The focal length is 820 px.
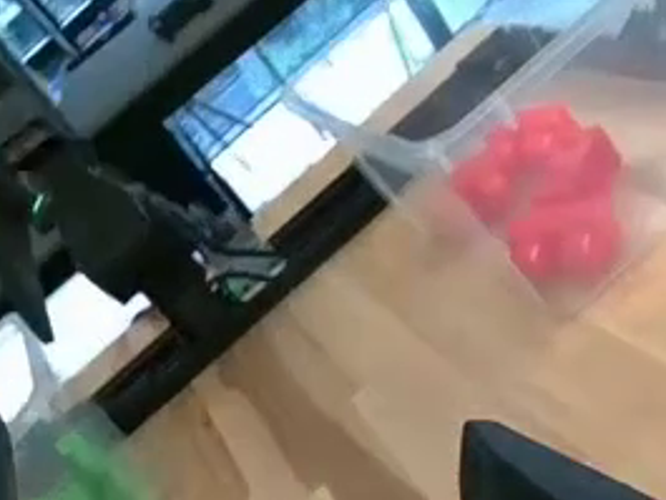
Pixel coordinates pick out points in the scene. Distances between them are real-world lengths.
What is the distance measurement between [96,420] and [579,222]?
39.1 cm

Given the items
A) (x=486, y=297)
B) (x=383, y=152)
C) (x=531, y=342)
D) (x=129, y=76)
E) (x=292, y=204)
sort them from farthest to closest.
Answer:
(x=129, y=76) > (x=292, y=204) > (x=486, y=297) > (x=531, y=342) > (x=383, y=152)

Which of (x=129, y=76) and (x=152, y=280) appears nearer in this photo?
(x=152, y=280)

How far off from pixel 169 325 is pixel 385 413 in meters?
0.299

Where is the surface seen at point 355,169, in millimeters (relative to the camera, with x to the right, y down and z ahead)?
(19, -73, 763)

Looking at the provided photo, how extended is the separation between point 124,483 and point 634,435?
33.2cm

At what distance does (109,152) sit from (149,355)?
382 mm

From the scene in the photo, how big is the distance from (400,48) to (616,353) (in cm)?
30.7

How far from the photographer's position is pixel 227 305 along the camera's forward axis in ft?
2.299

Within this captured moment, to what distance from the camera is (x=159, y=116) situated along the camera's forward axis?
1.023 m

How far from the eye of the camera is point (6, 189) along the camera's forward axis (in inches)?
14.61

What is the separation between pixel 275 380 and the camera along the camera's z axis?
0.618 m

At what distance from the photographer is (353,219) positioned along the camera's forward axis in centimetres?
71.5

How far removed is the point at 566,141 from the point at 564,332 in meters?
0.114

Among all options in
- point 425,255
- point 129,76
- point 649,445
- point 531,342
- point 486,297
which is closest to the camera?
point 649,445

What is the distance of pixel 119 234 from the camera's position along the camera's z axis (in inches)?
24.49

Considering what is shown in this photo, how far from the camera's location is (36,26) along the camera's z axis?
3343mm

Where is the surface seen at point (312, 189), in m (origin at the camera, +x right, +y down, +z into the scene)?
(-0.022, -0.059, 0.818)

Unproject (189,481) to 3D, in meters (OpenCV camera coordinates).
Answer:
(-0.105, 0.170, 0.581)

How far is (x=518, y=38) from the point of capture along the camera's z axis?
0.674 metres

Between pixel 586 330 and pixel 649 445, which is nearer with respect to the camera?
pixel 649 445

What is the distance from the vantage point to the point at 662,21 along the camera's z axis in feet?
1.410

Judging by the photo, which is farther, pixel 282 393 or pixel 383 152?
pixel 282 393
